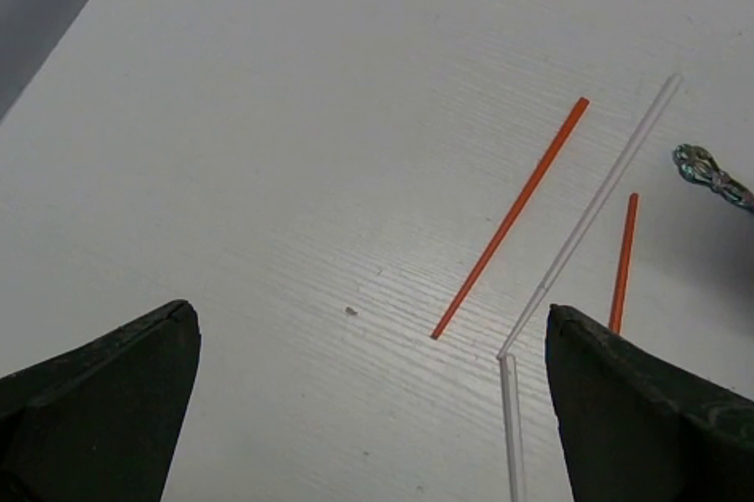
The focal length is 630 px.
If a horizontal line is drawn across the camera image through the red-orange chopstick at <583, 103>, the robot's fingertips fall below it.
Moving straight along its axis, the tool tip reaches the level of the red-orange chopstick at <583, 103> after 254 millimeters.
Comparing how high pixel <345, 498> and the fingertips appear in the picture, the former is lower.
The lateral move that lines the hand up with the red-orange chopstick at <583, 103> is 130 millimeters to the right.
